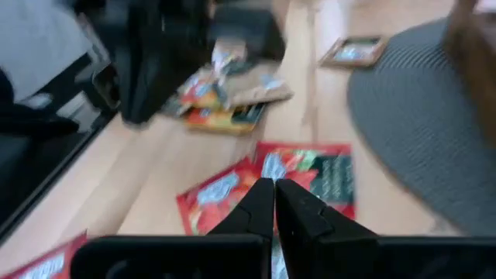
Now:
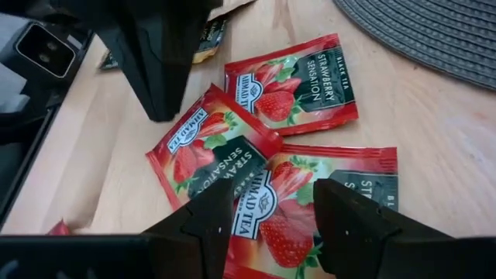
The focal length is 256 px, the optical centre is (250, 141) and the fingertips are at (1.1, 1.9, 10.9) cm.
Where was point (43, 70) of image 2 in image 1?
[102, 97]
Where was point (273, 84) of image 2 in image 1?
[295, 170]
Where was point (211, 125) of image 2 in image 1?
[240, 190]
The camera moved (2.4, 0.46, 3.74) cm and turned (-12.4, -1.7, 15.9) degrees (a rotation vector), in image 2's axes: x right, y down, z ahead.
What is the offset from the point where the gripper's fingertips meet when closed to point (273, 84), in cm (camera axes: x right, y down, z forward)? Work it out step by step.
Match in image 1: (295, 170)
Lens distortion: small
With the camera's turn undone = (295, 170) rotated by (12.4, 1.7, -15.9) degrees = (302, 100)
Parallax in x = 302 - 273 = 29 px
Pixels from centre = 302 - 250 = 52 px
Depth = (focal length * move right - pixels from centre * move ahead) / parallax = (256 * 2.4 - 52 * 3.74) / 29 = (614.4 - 194.48) / 29 = 419.92 / 29 = 14.5 cm
Right of the camera = (x - centre x) * depth / focal length = (273 - 250) * 14.5 / 256 = 1.3 cm
Down from the camera = (y - centre y) * depth / focal length = (84 - 141) * 14.5 / 256 = -3.2 cm
Offset = (right, down, depth) - fingertips = (1.3, -3.2, 14.5) - (1.1, 1.9, 10.9) = (0.2, -5.1, 3.6) cm
Is that point where the fingertips would close? no
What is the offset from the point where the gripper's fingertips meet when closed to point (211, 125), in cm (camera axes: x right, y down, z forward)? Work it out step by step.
Match in image 1: (240, 190)
Lens distortion: small
With the camera's turn undone = (240, 190) rotated by (12.4, 1.7, -15.9) degrees = (254, 135)
Parallax in x = 254 - 211 = 43 px
Pixels from centre = 254 - 250 = 4 px
Depth = (focal length * move right - pixels from centre * move ahead) / parallax = (256 * 2.4 - 4 * 3.74) / 43 = (614.4 - 14.96) / 43 = 599.44 / 43 = 13.9 cm
Right of the camera = (x - centre x) * depth / focal length = (211 - 250) * 13.9 / 256 = -2.1 cm
Down from the camera = (y - centre y) * depth / focal length = (125 - 141) * 13.9 / 256 = -0.9 cm
Offset = (right, down, depth) - fingertips = (-2.1, -0.9, 13.9) - (1.1, 1.9, 10.9) = (-3.2, -2.8, 3.0) cm
Is that point where the fingertips would close? no
